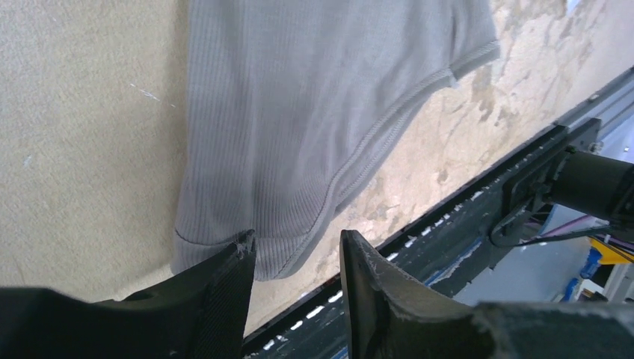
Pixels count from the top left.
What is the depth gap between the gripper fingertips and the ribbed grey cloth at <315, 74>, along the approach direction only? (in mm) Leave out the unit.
58
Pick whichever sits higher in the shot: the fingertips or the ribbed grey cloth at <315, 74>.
the ribbed grey cloth at <315, 74>
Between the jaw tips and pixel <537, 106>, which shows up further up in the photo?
pixel <537, 106>
